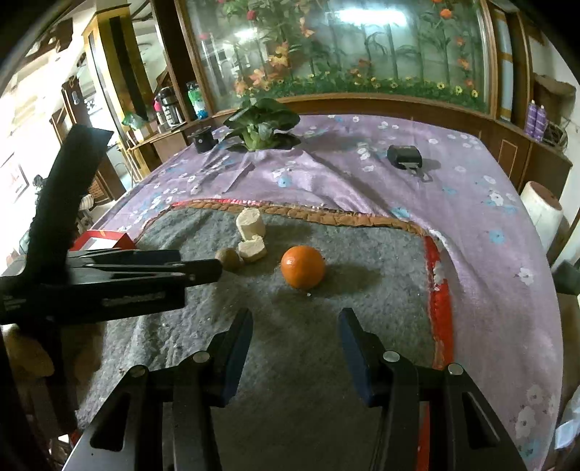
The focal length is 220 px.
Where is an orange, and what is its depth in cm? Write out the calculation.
Pixel: (303, 262)
Edge pixels: (280, 267), (324, 267)
Size in pixels = 324 − 280 = 44 px
Real size ≈ 3.4 cm
Distance from the camera = focal length × real size ÷ size in pixels = 220 × 3.4 ÷ 44 = 17.0 cm
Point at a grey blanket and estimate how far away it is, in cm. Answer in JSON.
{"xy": [297, 412], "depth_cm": 11.9}
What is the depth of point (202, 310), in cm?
18.6
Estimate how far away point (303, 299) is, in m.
0.177
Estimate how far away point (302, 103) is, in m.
1.067
